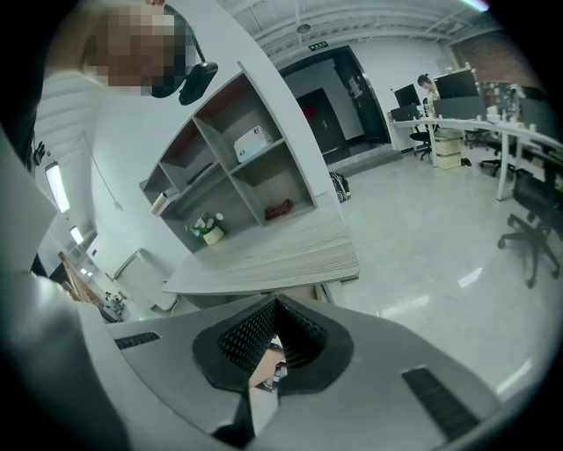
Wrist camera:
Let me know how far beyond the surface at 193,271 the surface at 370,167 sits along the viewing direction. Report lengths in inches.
Depth difference is 66.4 inches.
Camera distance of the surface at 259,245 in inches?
Looks like 18.9 inches.
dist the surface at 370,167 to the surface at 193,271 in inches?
Roughly 126.4 inches in a straight line.
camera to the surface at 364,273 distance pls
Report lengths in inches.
About 33.7 inches from the camera.
